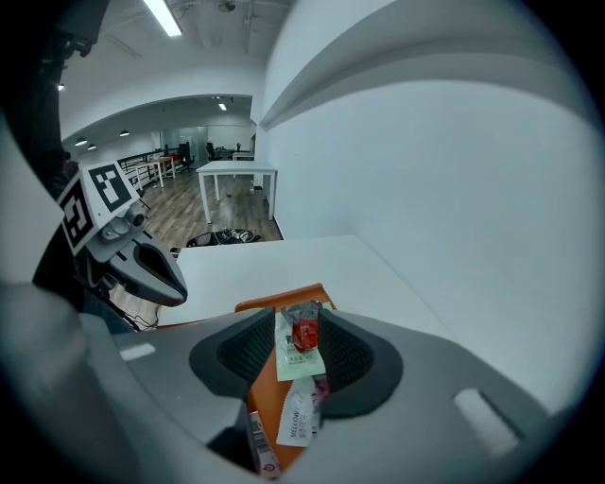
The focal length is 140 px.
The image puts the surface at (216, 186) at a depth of 2.379 metres.
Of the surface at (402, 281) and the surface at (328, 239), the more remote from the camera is the surface at (328, 239).
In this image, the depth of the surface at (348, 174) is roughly 0.560 metres.
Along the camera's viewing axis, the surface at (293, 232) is 1.274 metres out.
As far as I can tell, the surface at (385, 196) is 0.408 metres from the camera.
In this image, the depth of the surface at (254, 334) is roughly 0.081 metres.
